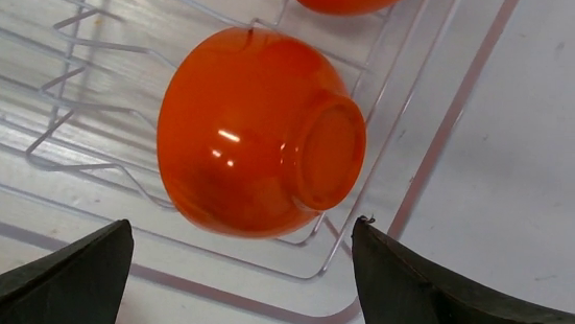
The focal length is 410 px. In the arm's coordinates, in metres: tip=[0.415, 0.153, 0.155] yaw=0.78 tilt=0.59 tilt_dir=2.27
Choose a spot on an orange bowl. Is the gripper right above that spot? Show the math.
Orange bowl: at (261, 140)
Going straight down, the gripper lands at: (239, 199)
Error right in the image ~ 0.009 m
Error up in the image ~ 0.028 m
Image right, in the arm's axes = (cos(yaw), sin(yaw)) = (cos(0.78), sin(0.78)) = (0.711, 0.703)
Image up, in the arm's axes = (-sin(yaw), cos(yaw)) = (-0.703, 0.711)
Move = error right * image right + error up * image up = 0.009 * (0.711, 0.703) + 0.028 * (-0.703, 0.711) = (-0.013, 0.026) m
Goal = tip + move = (0.415, 0.153) + (-0.013, 0.026) = (0.402, 0.179) m
Length of the move = sqrt((-0.013)**2 + 0.026**2) = 0.029 m
Lined up (within 0.02 m)? 0.029 >= 0.02, so no
